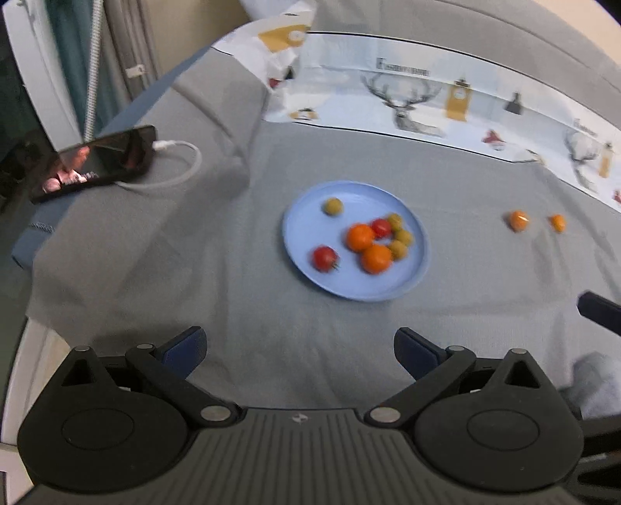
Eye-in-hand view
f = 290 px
Estimate the red tomato at (324, 256)'s real width, not how big it looks in the image.
Answer:
3.0 centimetres.
Find the true width of the orange fruit at (376, 258).
Answer:
4.0 centimetres.
I need the actual distance from the phone at (117, 156) to the orange fruit at (376, 258), not the on-screen one.
Answer:
31.1 centimetres.
